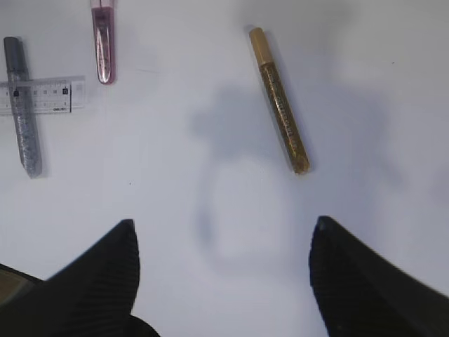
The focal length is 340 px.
Q1. Is the pointing axis of your fingers within 2 cm of the gold glue pen? Return a boolean.
A1. false

Q2. How far away along the pointing direction is the gold glue pen from the gripper fingertips (cm)? Reply in plain English.
A2. The along-axis distance from the fingertips to the gold glue pen works out to 18.1 cm.

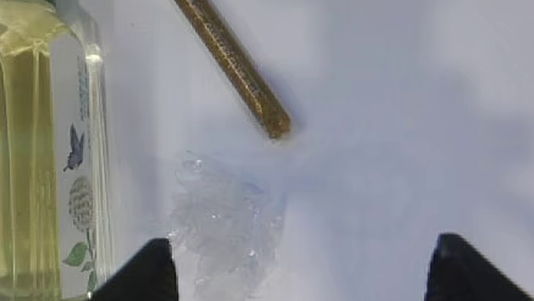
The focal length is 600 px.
Q3. How far away along the pointing direction is the crumpled plastic sheet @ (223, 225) from the gripper fingertips (cm)? Reply in plain English.
A3. The along-axis distance from the fingertips to the crumpled plastic sheet works out to 15.0 cm.

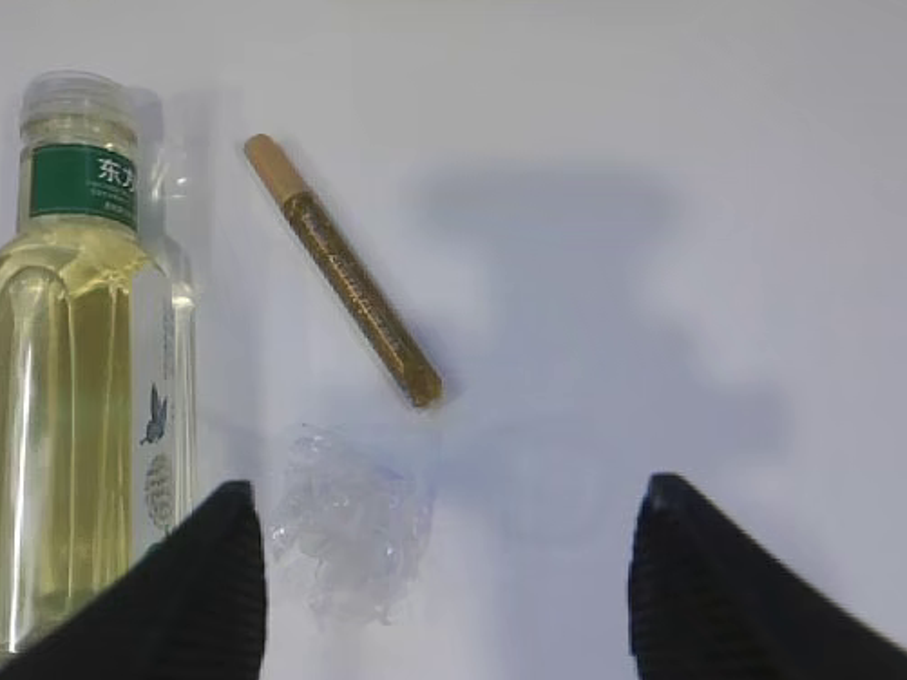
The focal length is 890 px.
Q4. How far away along the pointing direction is the crumpled plastic sheet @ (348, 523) from the gripper fingertips (cm)? Reply in plain English.
A4. The along-axis distance from the fingertips to the crumpled plastic sheet works out to 16.2 cm.

